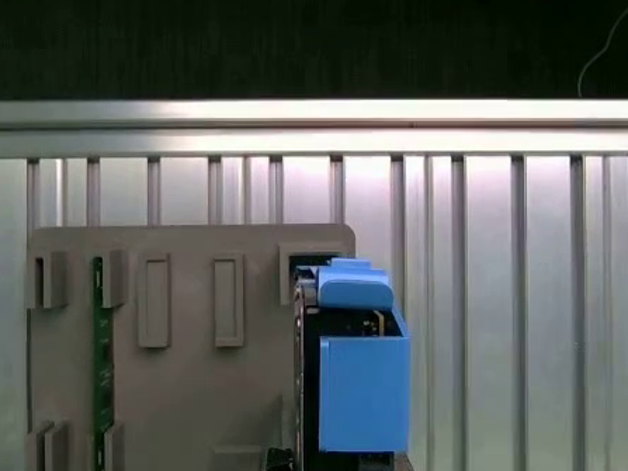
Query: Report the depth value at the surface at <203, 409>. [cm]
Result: About 35 cm.
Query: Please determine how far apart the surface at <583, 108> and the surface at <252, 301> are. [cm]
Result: About 25 cm.
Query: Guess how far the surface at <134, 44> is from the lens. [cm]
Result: About 115 cm.
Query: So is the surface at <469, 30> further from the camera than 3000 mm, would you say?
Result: No.
